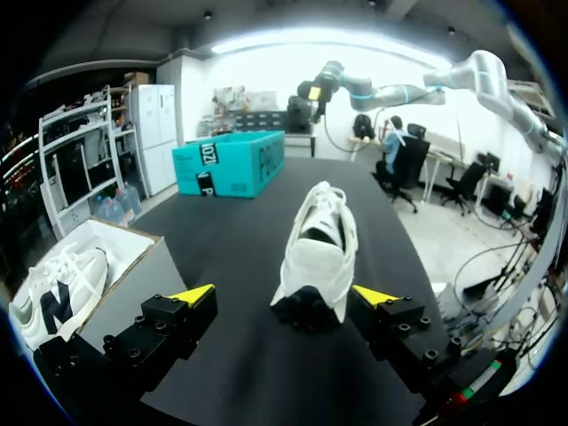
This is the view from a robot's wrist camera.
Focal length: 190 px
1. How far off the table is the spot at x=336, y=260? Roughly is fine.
10 centimeters.
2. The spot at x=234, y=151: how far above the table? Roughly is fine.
13 centimeters.
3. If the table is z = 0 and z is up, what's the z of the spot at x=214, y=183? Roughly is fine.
4 centimeters.
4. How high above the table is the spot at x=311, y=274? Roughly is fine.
9 centimeters.
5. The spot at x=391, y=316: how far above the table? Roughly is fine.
15 centimeters.
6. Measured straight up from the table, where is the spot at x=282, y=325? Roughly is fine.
0 centimeters.
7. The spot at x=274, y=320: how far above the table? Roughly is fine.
0 centimeters.
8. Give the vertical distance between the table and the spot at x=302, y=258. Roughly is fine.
10 centimeters.
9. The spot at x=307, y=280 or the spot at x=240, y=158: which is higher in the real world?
The spot at x=240, y=158.
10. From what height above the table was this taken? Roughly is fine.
21 centimeters.
